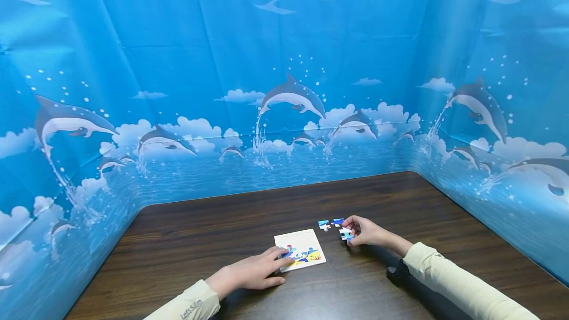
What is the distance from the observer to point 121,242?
1.955 feet

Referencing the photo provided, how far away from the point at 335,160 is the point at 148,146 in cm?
58.9

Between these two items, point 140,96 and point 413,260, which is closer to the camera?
point 413,260

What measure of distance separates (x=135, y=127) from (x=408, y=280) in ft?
2.571

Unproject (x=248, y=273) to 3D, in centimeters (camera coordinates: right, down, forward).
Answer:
(-8.2, 24.5, 40.5)

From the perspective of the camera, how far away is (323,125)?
2.142ft

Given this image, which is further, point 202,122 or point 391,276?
point 202,122

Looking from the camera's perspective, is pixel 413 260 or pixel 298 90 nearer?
pixel 413 260

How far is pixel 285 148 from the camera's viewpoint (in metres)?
0.683

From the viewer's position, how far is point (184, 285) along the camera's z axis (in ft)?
1.539

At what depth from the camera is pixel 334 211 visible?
636mm

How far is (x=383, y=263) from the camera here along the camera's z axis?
1.566ft

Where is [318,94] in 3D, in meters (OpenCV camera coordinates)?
(0.078, -0.207, 0.601)

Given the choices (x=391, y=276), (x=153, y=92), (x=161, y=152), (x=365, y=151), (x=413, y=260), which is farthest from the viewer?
(x=365, y=151)

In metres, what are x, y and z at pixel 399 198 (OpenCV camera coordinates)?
(0.352, 0.139, 0.681)

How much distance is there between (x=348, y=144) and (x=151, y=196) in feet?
2.289

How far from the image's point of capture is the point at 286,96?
594mm

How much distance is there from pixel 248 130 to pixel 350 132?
1.063 ft

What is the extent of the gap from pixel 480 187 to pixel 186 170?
0.841 m

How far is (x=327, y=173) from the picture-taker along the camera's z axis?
2.495 feet

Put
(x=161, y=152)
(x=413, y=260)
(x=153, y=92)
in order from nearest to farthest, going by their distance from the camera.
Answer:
(x=413, y=260), (x=153, y=92), (x=161, y=152)

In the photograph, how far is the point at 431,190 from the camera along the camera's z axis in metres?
0.705

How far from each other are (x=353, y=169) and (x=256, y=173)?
349 mm
